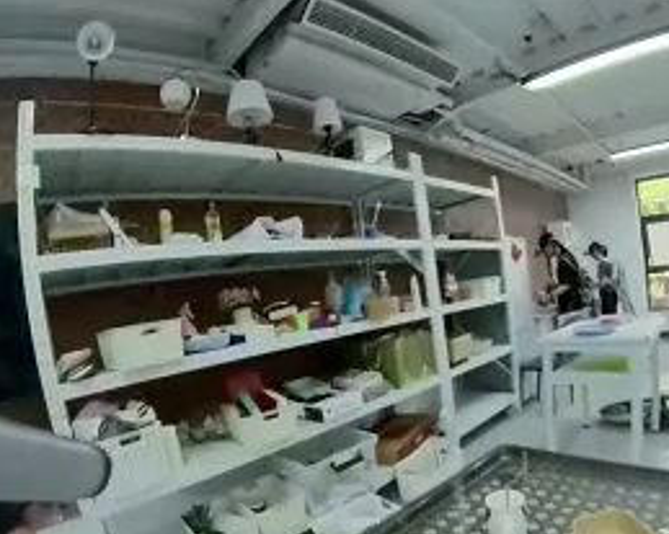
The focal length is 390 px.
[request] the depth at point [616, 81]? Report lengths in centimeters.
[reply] Around 306.6 centimeters.
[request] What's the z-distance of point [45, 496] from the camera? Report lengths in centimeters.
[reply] Around 13.5 centimeters.
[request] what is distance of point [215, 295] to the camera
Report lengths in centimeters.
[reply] Around 217.3 centimeters.
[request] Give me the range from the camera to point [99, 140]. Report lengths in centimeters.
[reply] Around 139.7 centimeters.
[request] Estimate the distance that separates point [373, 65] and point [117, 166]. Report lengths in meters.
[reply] Around 1.648 meters.
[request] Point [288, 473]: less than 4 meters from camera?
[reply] Yes.
